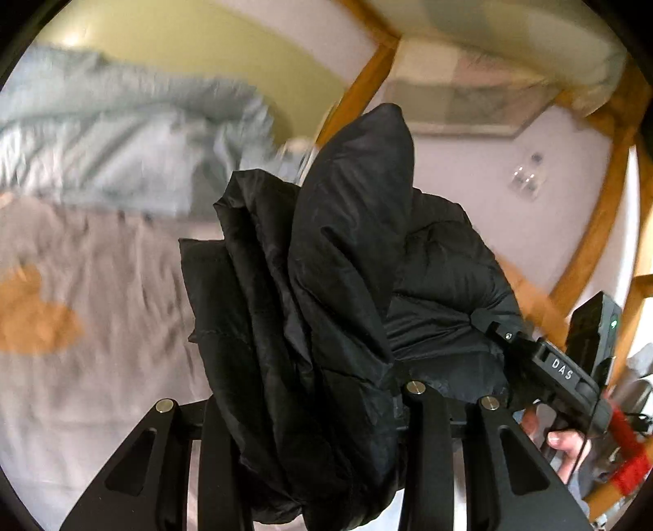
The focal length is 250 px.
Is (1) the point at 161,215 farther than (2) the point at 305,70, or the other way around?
(2) the point at 305,70

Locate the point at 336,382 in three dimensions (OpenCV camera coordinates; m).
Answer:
(0.003, 0.032, 0.071)

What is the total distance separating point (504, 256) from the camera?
1.925 feet

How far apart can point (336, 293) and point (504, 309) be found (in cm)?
17.6

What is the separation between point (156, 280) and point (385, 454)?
276 mm

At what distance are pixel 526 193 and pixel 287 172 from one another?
0.672 meters

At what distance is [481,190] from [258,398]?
0.794m

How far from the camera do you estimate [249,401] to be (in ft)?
0.220

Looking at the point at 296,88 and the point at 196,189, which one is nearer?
the point at 196,189

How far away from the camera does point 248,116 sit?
1.911 feet

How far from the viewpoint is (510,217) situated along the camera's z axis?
0.569 m

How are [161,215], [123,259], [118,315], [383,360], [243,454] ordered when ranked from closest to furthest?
[243,454]
[383,360]
[118,315]
[123,259]
[161,215]

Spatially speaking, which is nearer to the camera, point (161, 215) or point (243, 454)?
point (243, 454)

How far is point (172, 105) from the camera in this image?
1.078 feet

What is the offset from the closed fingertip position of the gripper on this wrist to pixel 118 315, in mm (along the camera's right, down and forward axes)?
(-190, 3, 40)

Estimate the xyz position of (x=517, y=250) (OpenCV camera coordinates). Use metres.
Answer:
(0.545, -0.070, 0.561)

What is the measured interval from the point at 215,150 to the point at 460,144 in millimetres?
716

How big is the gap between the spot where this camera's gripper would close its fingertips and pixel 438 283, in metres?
0.094

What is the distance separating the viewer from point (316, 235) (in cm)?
8.4

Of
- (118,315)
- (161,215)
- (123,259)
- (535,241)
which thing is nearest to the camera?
(118,315)

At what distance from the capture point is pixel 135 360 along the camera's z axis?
0.150 meters

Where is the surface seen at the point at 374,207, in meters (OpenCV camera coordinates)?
(0.017, -0.023, 0.084)

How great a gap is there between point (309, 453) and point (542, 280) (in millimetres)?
764

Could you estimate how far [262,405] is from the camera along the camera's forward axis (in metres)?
0.069

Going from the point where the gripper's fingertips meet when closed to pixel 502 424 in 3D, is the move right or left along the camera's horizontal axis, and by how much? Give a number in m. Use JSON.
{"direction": "right", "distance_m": 0.055}

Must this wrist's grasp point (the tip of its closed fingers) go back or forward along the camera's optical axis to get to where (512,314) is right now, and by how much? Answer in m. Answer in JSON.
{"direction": "forward", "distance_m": 0.038}

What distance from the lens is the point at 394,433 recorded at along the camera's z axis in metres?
0.064
